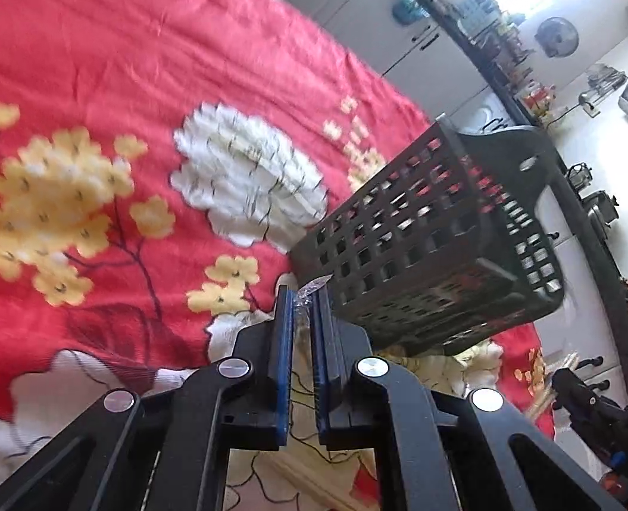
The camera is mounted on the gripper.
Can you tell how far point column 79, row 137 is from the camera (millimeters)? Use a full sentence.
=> Point column 79, row 137 appears at a camera distance of 144 mm.
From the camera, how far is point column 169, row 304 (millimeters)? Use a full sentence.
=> The distance from the camera to point column 169, row 304 is 150 mm.
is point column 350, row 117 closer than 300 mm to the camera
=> No
